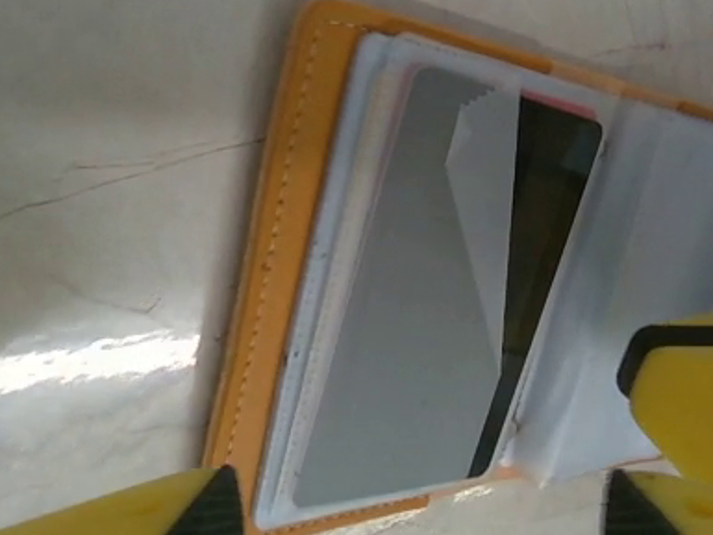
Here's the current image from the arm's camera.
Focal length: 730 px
Question: Compute the depth difference, the spot at (x=415, y=245) minus the spot at (x=676, y=480).
Answer: About 5.2 cm.

Question: In this picture, how far from the camera is the spot at (x=150, y=295)?
Answer: About 12.2 cm.

Question: What depth does the camera see the spot at (x=615, y=324) at?
Answer: About 17.3 cm.

